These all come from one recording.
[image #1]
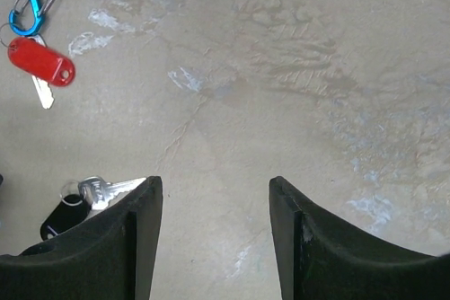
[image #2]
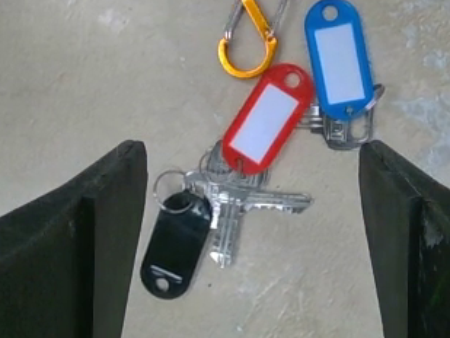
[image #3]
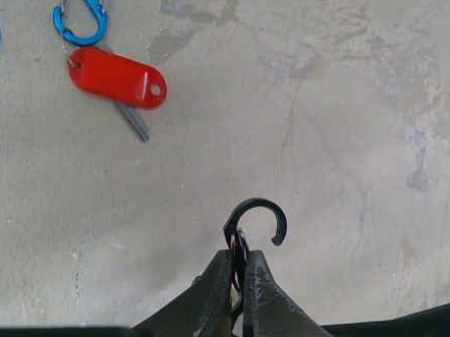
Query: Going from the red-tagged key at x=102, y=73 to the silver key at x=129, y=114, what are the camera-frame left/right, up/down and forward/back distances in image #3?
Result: 0.9 centimetres to the right, 1.7 centimetres down and 1.3 centimetres forward
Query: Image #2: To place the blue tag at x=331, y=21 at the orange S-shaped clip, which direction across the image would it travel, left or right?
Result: left
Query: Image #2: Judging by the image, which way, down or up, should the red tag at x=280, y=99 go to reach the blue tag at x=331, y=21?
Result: up
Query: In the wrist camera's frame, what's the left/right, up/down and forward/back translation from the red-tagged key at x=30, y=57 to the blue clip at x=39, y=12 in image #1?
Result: 0.8 centimetres to the right, 3.0 centimetres up and 0.5 centimetres back
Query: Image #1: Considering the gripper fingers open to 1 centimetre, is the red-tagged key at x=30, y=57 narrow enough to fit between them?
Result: nope
